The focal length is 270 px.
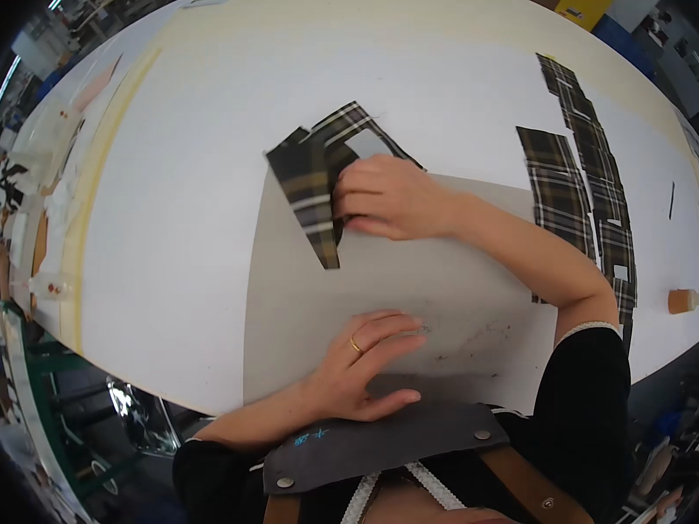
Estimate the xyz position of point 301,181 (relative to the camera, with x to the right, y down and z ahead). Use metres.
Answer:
(-0.050, -0.082, 0.265)

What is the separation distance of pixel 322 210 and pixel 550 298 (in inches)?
11.04

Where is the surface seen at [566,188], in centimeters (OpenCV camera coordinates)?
(38.4, -13.0, 35.1)

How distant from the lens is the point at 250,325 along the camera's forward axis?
1.090 ft

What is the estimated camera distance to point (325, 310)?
0.323 meters

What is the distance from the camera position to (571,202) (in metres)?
0.347

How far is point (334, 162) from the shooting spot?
12.44 inches

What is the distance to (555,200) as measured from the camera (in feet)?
1.134

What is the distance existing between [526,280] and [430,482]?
0.239 metres

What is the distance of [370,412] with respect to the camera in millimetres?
222

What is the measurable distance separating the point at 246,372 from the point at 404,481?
0.245 meters

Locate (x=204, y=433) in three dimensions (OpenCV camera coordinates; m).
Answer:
(-0.195, 0.225, 0.263)

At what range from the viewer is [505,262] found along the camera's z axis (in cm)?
26.3

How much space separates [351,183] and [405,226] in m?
0.070

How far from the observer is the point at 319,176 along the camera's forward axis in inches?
10.08

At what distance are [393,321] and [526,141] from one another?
15.97 inches

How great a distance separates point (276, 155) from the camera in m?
0.280
